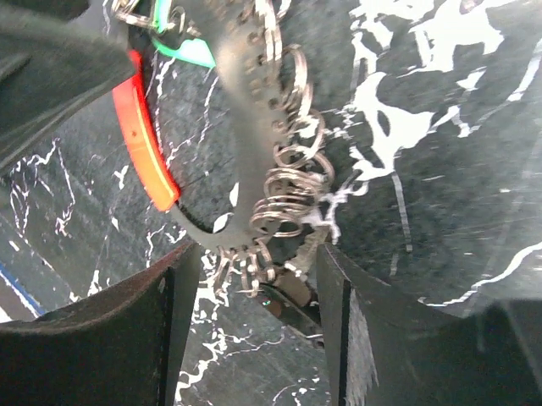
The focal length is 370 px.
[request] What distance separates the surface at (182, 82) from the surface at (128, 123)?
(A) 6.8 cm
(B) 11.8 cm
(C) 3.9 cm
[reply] (C) 3.9 cm
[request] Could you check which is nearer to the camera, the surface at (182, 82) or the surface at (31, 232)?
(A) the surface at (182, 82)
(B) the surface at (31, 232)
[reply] (A) the surface at (182, 82)
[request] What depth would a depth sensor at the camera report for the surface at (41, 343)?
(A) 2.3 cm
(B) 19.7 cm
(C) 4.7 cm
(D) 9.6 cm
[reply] (C) 4.7 cm
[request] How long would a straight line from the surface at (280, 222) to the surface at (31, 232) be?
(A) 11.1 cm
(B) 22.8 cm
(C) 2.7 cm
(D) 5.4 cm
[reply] (B) 22.8 cm
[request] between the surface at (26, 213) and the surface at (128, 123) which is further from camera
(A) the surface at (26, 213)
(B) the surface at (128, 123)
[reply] (A) the surface at (26, 213)
